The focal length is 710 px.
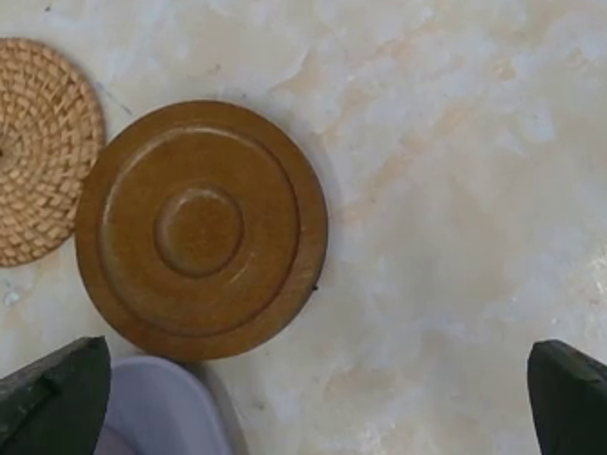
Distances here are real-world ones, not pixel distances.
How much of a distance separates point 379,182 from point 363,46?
58 mm

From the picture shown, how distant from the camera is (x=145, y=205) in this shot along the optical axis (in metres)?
0.307

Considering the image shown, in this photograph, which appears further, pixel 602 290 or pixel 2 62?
pixel 2 62

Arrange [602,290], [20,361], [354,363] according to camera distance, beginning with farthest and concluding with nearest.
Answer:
[20,361] > [354,363] > [602,290]

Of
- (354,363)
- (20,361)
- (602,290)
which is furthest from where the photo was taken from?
(20,361)

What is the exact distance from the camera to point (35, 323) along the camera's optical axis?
323mm

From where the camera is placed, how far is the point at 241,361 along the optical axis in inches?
11.69

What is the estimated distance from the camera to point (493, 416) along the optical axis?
269mm

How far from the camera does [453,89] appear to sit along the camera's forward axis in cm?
28.9

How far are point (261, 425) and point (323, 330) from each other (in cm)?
4.7

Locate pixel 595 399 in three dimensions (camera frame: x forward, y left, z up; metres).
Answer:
(0.112, -0.047, -0.028)

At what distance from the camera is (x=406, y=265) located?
285mm

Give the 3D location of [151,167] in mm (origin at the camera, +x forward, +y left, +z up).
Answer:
(307, 64, 25)

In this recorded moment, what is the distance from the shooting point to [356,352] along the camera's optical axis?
28.6 cm

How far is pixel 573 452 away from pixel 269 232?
18.6 centimetres

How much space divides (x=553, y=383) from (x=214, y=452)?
7.55 inches

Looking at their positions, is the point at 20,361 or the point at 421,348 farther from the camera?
the point at 20,361

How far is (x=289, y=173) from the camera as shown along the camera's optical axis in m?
0.292

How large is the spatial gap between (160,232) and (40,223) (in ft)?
0.196

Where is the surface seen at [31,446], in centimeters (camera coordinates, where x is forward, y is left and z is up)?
(11.2, 4.3, -3.5)

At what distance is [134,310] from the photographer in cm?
30.1
